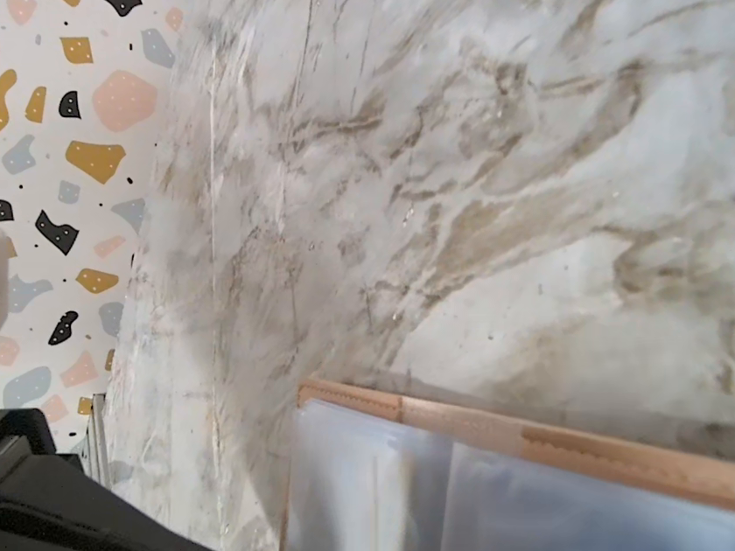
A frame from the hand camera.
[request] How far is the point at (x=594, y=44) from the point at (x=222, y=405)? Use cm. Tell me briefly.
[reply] Looks like 22.7 centimetres.
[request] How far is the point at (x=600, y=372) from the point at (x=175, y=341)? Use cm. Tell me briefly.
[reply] Looks like 33.3 centimetres.
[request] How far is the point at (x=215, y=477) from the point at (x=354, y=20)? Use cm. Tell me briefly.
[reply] Looks like 20.1 centimetres.
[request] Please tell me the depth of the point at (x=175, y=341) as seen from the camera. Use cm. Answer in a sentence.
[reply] That's 39.3 centimetres.
